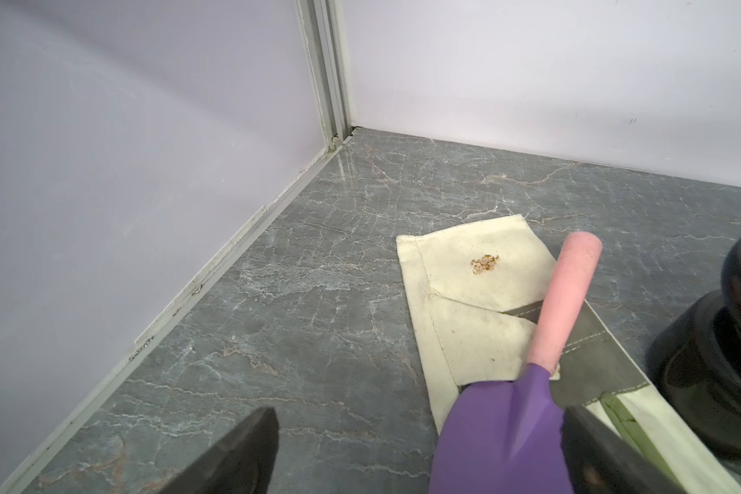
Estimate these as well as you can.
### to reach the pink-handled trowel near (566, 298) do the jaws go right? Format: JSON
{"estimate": true}

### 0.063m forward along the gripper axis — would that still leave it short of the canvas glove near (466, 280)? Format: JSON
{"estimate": true}

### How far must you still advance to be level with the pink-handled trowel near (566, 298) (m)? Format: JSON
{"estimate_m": 0.099}

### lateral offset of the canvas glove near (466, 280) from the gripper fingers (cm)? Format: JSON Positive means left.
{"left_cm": -4.2}

